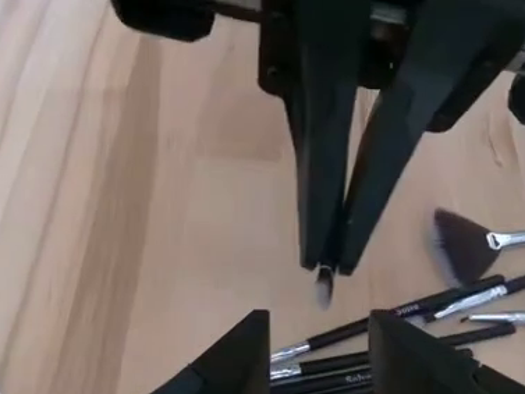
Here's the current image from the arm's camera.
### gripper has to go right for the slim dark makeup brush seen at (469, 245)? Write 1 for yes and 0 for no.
1

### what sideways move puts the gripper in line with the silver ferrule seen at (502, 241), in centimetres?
10.4 cm to the right.

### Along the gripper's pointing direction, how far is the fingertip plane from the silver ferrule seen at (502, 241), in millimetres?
124 mm.

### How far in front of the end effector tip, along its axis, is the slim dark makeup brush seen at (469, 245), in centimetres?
12.2 cm.

